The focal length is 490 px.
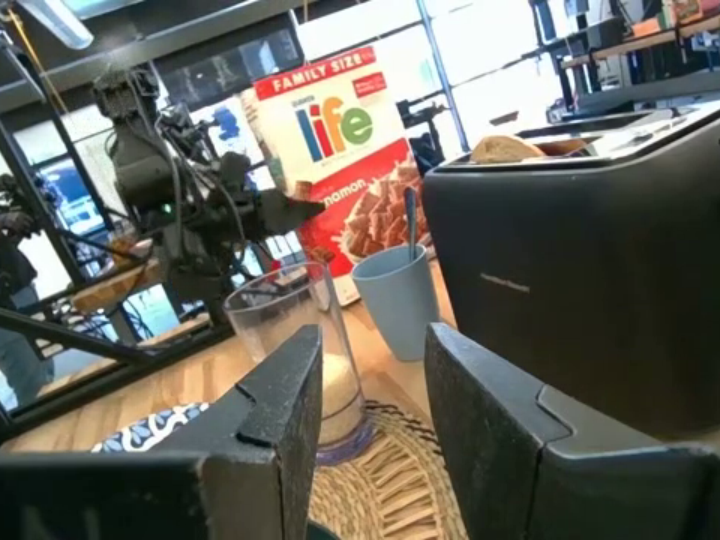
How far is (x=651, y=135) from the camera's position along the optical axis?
0.27m

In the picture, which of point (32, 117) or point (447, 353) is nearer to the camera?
point (447, 353)

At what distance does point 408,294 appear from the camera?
460mm

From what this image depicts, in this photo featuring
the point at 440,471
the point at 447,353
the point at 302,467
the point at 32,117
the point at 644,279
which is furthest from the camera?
the point at 32,117

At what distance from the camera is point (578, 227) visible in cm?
26.9

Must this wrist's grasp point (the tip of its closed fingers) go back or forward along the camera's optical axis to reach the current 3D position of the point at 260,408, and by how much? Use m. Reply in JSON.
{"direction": "back", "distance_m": 0.042}

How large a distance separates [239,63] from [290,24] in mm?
544

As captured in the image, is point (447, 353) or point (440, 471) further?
point (440, 471)

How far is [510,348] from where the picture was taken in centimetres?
38.8

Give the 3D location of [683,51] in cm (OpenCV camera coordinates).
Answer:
(206.2, -139.4, 318.3)

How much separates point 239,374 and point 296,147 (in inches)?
11.95

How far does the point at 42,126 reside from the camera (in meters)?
2.74

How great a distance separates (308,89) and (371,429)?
450 millimetres

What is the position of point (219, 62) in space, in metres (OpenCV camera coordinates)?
(-1.149, -1.694, 3.918)

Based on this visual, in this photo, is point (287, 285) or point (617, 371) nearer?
point (617, 371)

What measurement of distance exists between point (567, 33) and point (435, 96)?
3.694 feet

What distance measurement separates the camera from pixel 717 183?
0.824 ft

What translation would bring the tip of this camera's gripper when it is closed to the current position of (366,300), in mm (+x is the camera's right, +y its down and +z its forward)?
(0, 12, 375)

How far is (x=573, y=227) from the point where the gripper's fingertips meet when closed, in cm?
20.1

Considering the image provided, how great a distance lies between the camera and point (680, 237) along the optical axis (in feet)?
0.82

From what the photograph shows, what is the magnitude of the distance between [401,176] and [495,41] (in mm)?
4118

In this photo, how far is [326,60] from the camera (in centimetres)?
64.9

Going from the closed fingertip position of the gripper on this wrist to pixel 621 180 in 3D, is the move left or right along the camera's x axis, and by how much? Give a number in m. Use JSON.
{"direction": "right", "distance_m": 0.124}

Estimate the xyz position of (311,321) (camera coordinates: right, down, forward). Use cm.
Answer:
(-3.5, 3.7, 34.7)

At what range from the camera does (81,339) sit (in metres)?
0.67

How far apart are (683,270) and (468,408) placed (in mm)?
221

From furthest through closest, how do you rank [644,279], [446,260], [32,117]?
[32,117], [446,260], [644,279]
